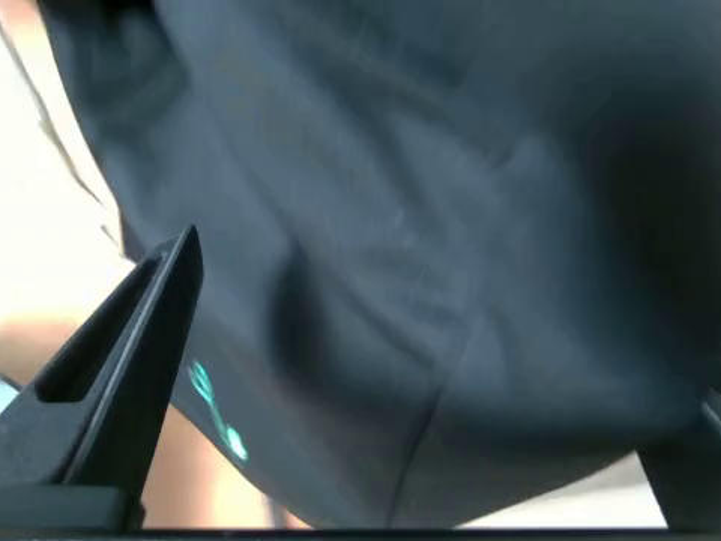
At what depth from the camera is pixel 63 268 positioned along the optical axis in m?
1.11

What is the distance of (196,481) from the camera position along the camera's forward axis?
99.3 cm

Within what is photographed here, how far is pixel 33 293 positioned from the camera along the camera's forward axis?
105.3 cm

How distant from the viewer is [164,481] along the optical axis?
972 mm

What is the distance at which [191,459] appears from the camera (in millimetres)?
1014

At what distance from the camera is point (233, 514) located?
98.8 centimetres

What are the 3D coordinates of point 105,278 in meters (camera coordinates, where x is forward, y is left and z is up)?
(1.113, 0.600, -0.020)

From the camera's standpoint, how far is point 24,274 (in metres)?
1.07

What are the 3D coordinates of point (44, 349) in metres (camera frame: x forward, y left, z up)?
(1.006, 0.680, -0.170)

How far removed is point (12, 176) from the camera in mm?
1164

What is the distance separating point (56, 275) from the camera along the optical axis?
109.2 cm
